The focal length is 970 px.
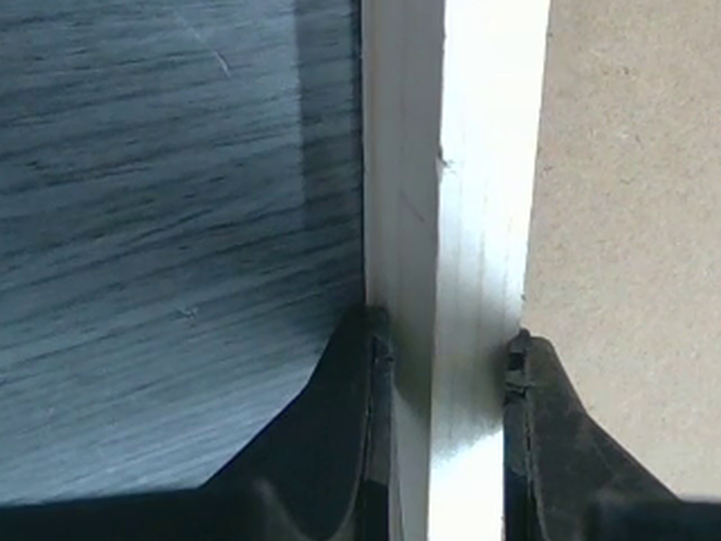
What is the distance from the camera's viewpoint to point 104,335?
0.133 metres

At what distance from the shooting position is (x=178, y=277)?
133 millimetres

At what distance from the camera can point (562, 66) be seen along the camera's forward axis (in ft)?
0.438

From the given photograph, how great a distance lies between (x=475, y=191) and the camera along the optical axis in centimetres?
12.2

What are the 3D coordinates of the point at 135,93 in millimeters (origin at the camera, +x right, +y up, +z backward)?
(-26, 21, -117)

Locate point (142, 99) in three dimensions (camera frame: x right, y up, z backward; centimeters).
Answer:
(-2.5, 2.0, -11.8)

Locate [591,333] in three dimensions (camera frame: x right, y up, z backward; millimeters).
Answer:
(41, -11, -169)

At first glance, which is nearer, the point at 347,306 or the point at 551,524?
the point at 551,524

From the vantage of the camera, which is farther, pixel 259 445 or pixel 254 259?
pixel 254 259

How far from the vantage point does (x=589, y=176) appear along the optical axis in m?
0.148

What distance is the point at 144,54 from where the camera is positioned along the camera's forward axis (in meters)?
0.115

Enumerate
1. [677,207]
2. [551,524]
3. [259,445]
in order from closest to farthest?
1. [551,524]
2. [259,445]
3. [677,207]

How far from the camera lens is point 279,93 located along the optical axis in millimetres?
125

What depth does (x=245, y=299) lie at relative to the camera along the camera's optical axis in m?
0.140

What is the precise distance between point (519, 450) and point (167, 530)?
64 mm

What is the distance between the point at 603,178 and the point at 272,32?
0.059 meters

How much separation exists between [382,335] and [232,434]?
3.1 cm

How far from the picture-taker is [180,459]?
0.151 m

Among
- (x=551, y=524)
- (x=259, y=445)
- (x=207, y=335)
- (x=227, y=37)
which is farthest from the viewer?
(x=207, y=335)

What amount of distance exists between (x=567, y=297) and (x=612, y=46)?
0.045m

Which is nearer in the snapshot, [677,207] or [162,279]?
[162,279]
